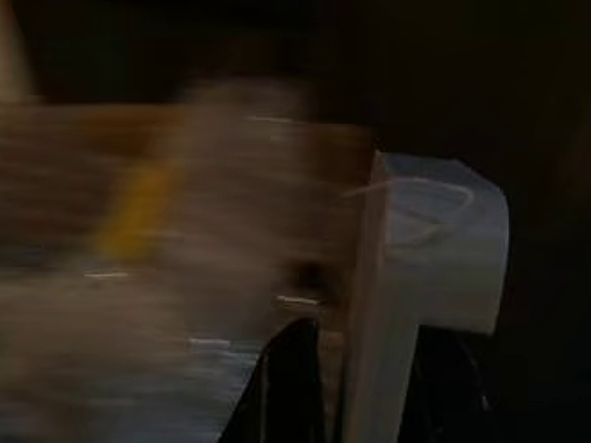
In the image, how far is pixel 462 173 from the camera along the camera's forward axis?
8.4 cm

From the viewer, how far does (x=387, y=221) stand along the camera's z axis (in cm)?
7.6

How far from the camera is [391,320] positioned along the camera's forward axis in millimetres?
76

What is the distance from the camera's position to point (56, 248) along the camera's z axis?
281 mm

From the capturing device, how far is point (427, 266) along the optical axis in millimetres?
74

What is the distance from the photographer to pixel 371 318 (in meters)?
0.077

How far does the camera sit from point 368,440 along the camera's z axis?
0.258ft

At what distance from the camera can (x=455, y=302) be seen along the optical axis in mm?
75
